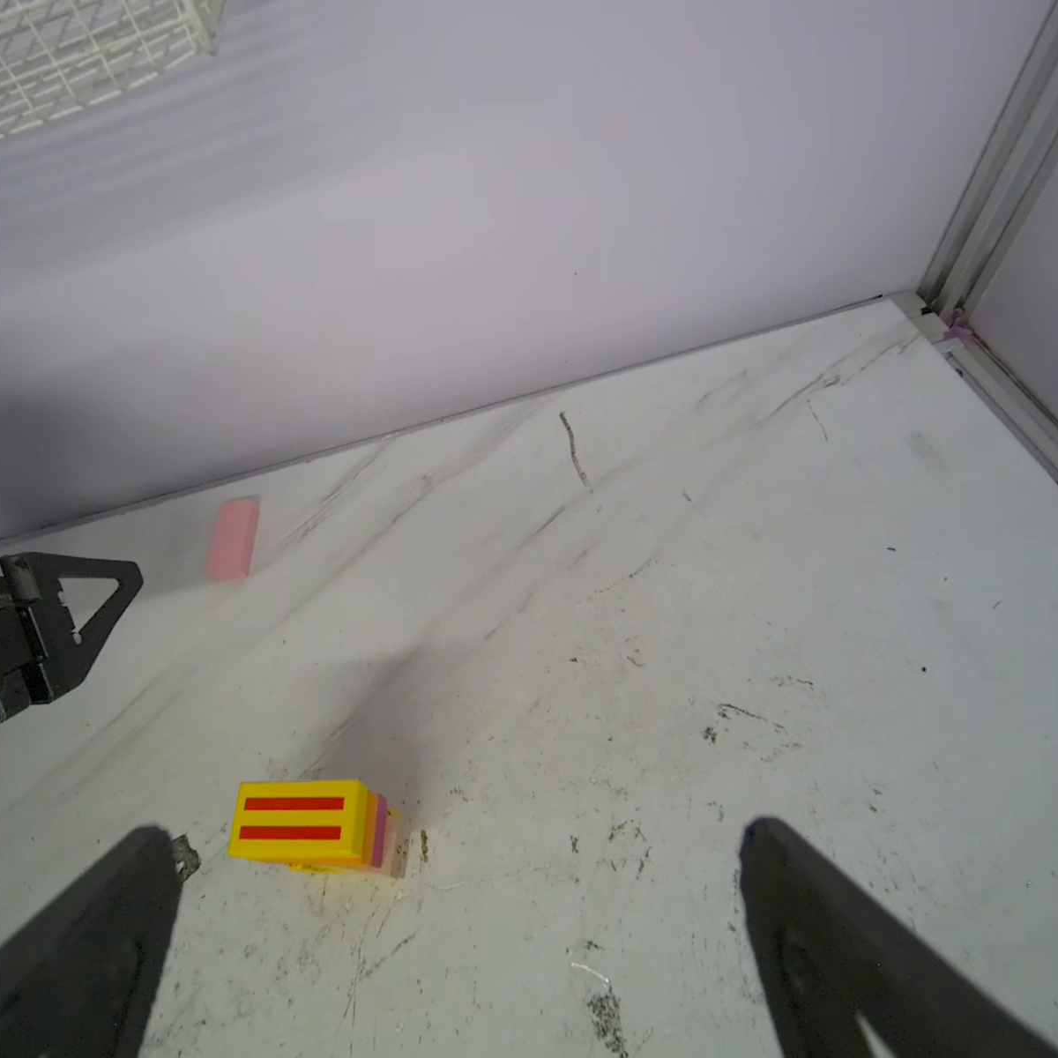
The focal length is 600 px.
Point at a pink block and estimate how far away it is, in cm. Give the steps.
Pixel: (239, 516)
Opposite edges: (225, 580), (240, 498)
Span in the image = sqrt((240 - 225)^2 + (580 - 498)^2) = 83 px
Physical span: about 6.3 cm
Depth = focal length * physical span / span in the image = 600 * 6.3 / 83 = 45.5 cm
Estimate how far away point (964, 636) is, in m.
0.34
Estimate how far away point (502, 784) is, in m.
0.35
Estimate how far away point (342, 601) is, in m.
0.43
